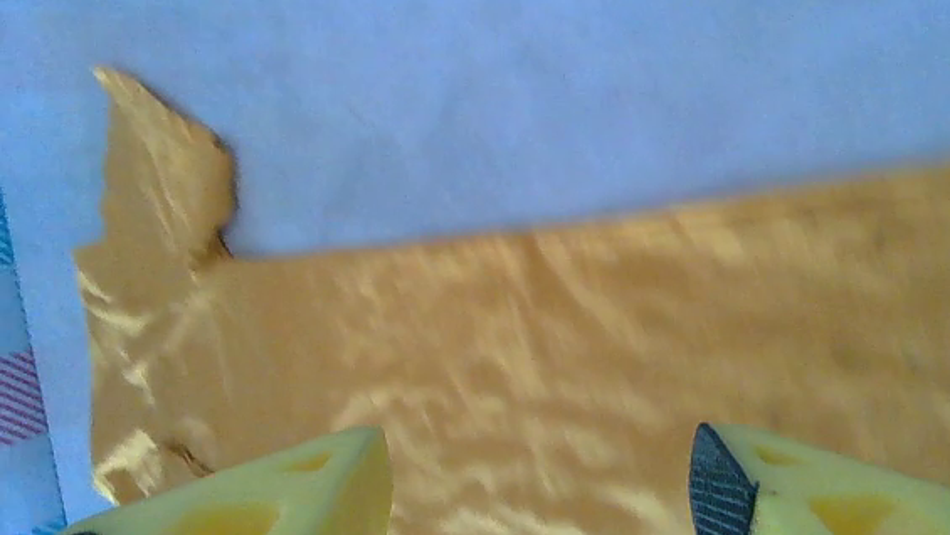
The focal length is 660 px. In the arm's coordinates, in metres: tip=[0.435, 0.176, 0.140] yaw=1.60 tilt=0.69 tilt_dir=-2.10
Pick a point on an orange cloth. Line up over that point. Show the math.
Orange cloth: at (883, 322)
Where the gripper would land: (782, 286)
Gap right in the image ≈ 0.027 m
Gap up in the image ≈ -0.006 m
Image right, in the arm's axes = (cos(yaw), sin(yaw)) = (cos(1.60), sin(1.60)) = (-0.029, 1.000)
Image up, in the arm's axes = (-sin(yaw), cos(yaw)) = (-1.000, -0.029)
Move = gap right × image right + gap up × image up = 0.027 × (-0.029, 1.000) + (-0.006) × (-1.000, -0.029) = (0.005, 0.027) m
Goal = tip + move = (0.435, 0.176) + (0.005, 0.027) = (0.440, 0.203) m
Distance to move = √(0.005² + 0.027²) = 0.027 m
Lined up before the move (within 0.02 m)? 0.027 ≥ 0.02, so no
